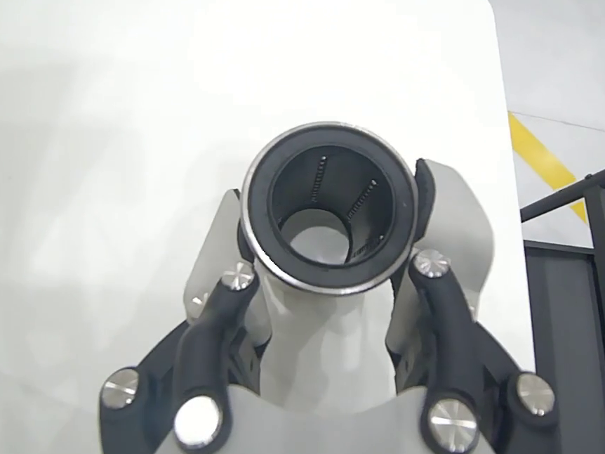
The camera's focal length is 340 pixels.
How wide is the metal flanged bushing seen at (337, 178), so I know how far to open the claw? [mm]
49
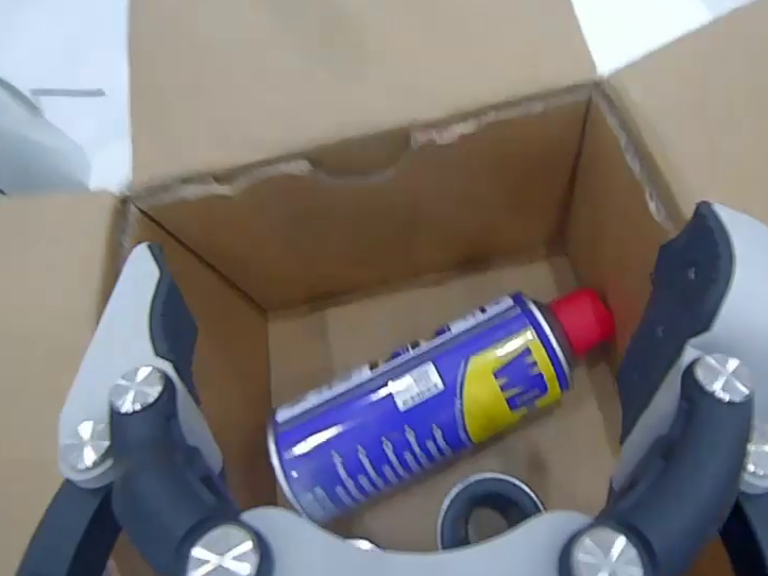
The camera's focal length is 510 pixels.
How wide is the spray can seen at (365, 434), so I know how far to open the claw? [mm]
60
